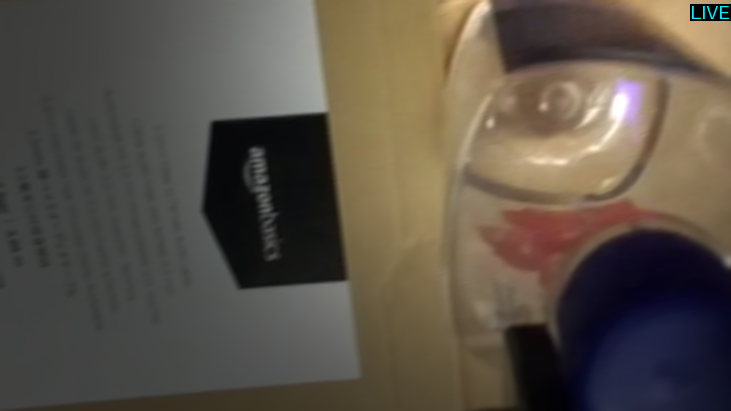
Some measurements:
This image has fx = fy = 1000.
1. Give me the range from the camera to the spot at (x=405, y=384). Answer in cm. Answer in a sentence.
In this image, the depth of the spot at (x=405, y=384) is roughly 32.9cm.
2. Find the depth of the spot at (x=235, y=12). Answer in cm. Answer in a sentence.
The spot at (x=235, y=12) is at a depth of 29.2cm.
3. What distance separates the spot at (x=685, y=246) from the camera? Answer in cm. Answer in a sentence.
The range from the camera to the spot at (x=685, y=246) is 15.6cm.
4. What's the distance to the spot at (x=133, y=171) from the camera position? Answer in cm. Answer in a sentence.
From the viewpoint of this photo, the spot at (x=133, y=171) is 30.8cm away.
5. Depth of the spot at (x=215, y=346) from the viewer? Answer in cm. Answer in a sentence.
Seen from the camera, the spot at (x=215, y=346) lies at a depth of 32.7cm.
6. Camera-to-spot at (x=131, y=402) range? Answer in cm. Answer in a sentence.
Measured from the camera, the spot at (x=131, y=402) is 33.4cm away.
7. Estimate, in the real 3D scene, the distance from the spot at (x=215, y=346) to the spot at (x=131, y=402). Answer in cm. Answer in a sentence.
The distance of the spot at (x=215, y=346) from the spot at (x=131, y=402) is about 3.5cm.
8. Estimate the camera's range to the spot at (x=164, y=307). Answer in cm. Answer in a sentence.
The spot at (x=164, y=307) has a depth from the camera of 32.3cm.
